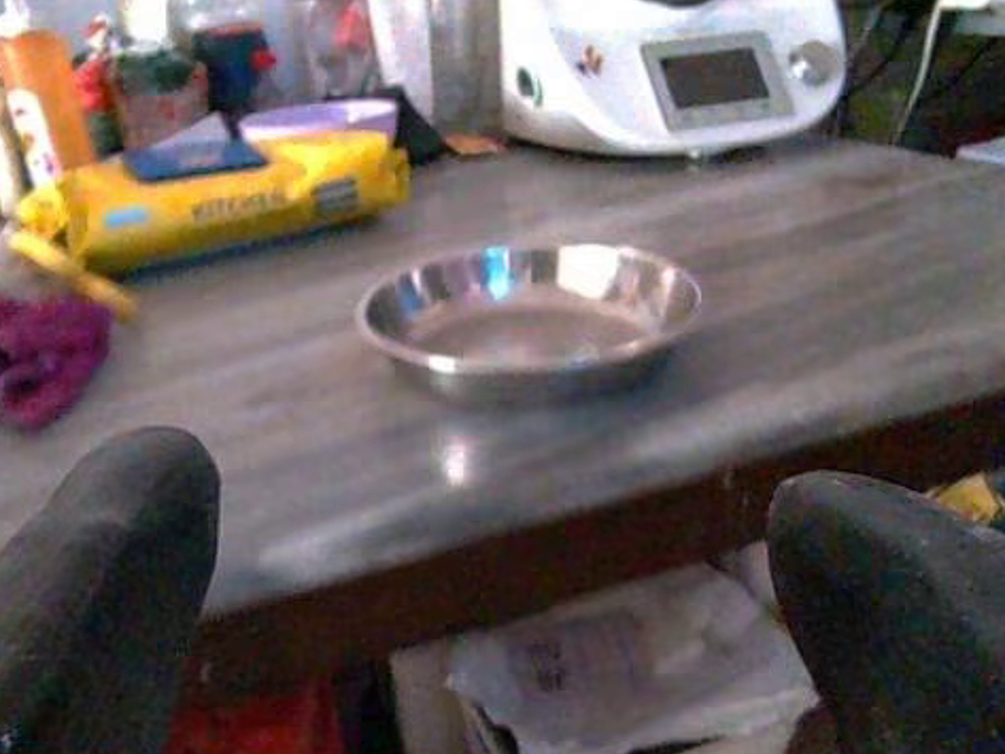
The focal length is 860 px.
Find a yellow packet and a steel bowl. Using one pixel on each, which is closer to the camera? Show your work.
Yellow packet: pixel (324, 179), depth ~ 58.3 cm
Steel bowl: pixel (498, 323), depth ~ 41.9 cm
Comparison: 41.9 < 58.3
Closer: steel bowl
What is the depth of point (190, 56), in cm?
75.1
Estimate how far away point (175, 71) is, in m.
0.707
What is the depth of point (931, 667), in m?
0.072
